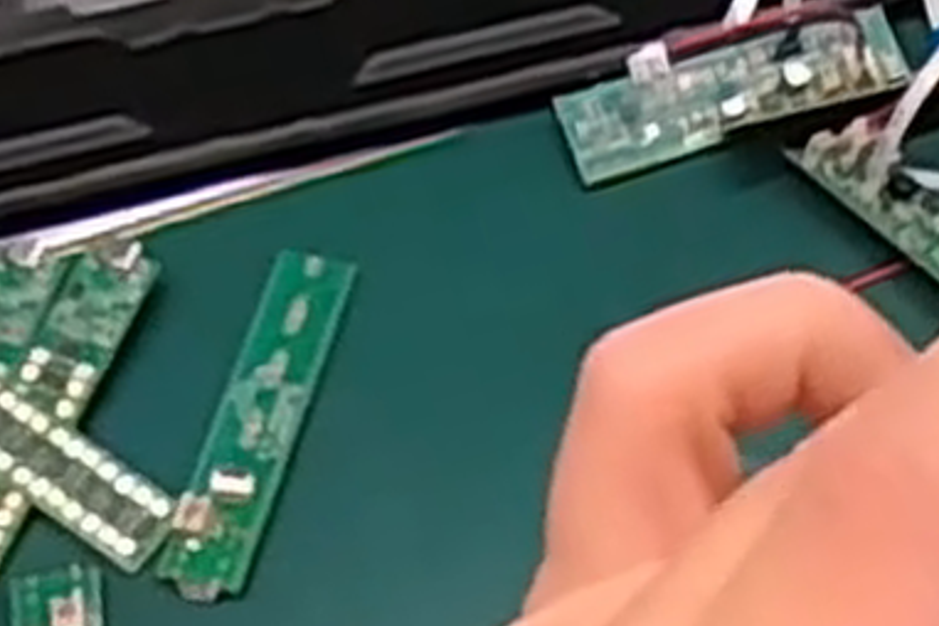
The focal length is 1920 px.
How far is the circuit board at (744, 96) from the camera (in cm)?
45.3
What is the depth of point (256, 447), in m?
0.413
